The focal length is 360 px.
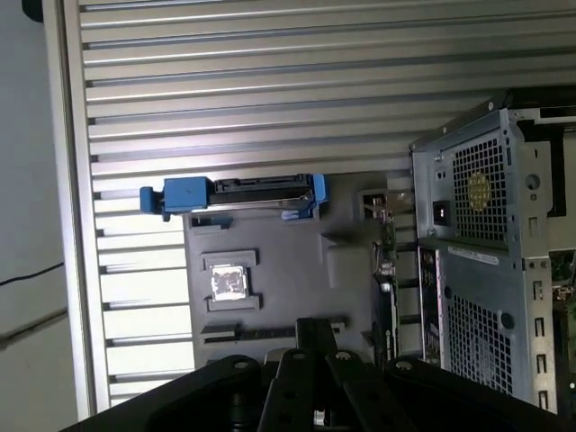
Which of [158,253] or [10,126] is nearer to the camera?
[158,253]

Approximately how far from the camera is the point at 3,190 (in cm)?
119.9

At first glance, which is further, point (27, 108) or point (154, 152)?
point (27, 108)

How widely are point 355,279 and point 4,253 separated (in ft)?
4.603

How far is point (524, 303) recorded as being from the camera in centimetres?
21.1

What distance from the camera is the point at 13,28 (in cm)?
118.9

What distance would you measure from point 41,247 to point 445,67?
133.6 centimetres

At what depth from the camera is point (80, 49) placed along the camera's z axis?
1.228 feet

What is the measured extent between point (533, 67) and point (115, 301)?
0.513 meters

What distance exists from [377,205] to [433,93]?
15.6 cm

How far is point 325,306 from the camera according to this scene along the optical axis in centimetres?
37.2

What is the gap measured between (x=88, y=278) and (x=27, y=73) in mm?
1201

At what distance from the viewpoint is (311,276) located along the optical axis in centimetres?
37.2

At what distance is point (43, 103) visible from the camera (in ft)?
3.942

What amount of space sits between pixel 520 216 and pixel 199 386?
204mm

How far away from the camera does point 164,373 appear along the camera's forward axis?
1.246ft

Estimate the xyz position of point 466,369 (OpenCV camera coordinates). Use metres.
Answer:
(0.146, 0.123, 0.289)

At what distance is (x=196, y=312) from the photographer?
37.0 centimetres

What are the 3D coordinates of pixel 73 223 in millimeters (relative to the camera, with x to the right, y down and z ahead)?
(-229, 4, 375)

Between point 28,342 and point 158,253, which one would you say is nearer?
point 158,253

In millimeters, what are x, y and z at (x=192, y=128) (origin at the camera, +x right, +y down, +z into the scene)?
(-102, -98, 376)
